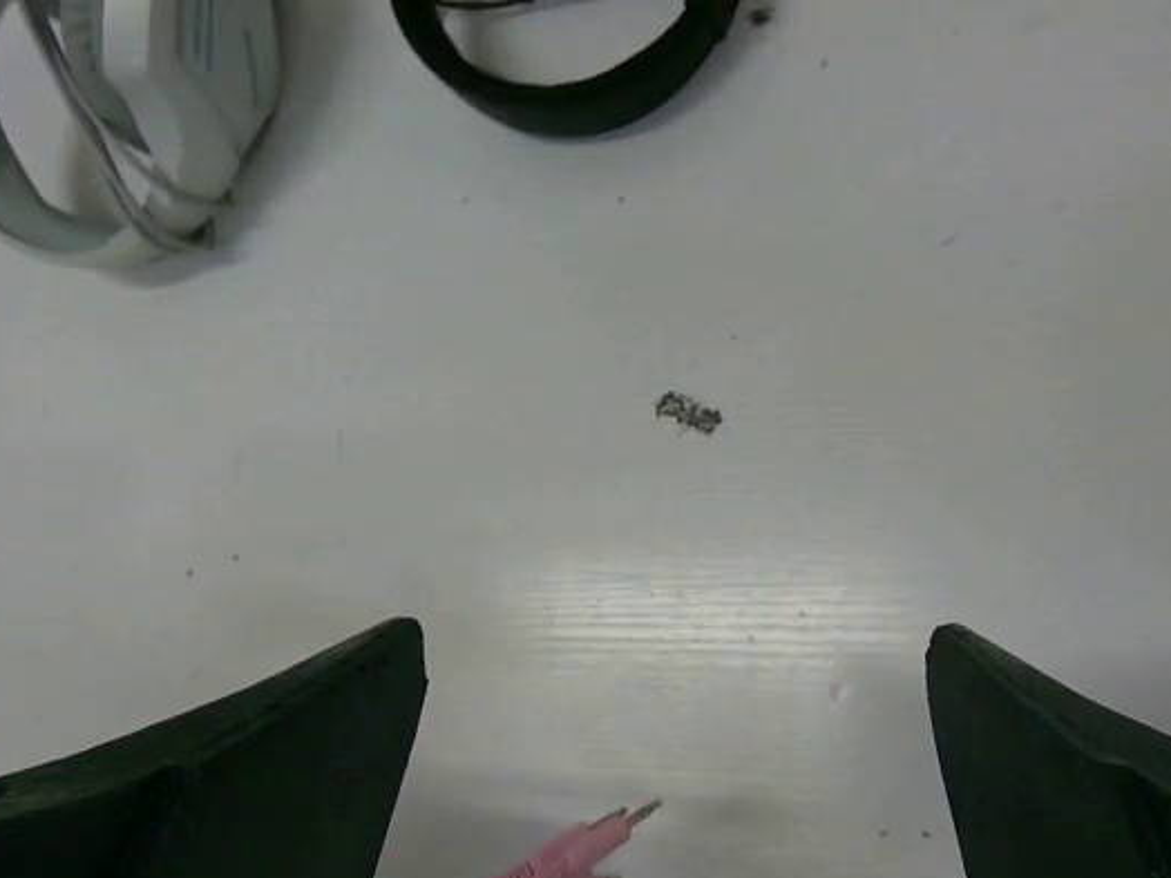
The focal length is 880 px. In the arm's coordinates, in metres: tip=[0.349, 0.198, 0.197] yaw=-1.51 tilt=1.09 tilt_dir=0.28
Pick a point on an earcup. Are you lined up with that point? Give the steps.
Earcup: pixel (92, 79)
Going straight down, the gripper lands at: (884, 663)
Error right in the picture ≈ -0.313 m
Error up in the picture ≈ 0.250 m
Picture right, in the arm's axes = (cos(yaw), sin(yaw)) = (cos(-1.51), sin(-1.51)) = (0.061, -0.998)
Picture up, in the arm's axes = (-sin(yaw), cos(yaw)) = (0.998, 0.061)
Move = error right * picture right + error up * picture up = -0.313 * (0.061, -0.998) + 0.250 * (0.998, 0.061) = (0.230, 0.328) m
New position = tip + move = (0.349, 0.198) + (0.230, 0.328) = (0.579, 0.526) m
Distance to move = sqrt(0.230^2 + 0.328^2) = 0.401 m
Lined up (within 0.02 m)? 0.401 >= 0.02, so no
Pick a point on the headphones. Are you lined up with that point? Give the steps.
Headphones: pixel (173, 79)
Going straight down, the gripper lands at: (884, 663)
Error right in the picture ≈ -0.282 m
Error up in the picture ≈ 0.250 m
Picture right, in the arm's axes = (cos(yaw), sin(yaw)) = (cos(-1.51), sin(-1.51)) = (0.061, -0.998)
Picture up, in the arm's axes = (-sin(yaw), cos(yaw)) = (0.998, 0.061)
Move = error right * picture right + error up * picture up = -0.282 * (0.061, -0.998) + 0.250 * (0.998, 0.061) = (0.232, 0.297) m
New position = tip + move = (0.349, 0.198) + (0.232, 0.297) = (0.581, 0.495) m
Distance to move = sqrt(0.232^2 + 0.297^2) = 0.377 m
Lined up (within 0.02 m)? 0.377 >= 0.02, so no
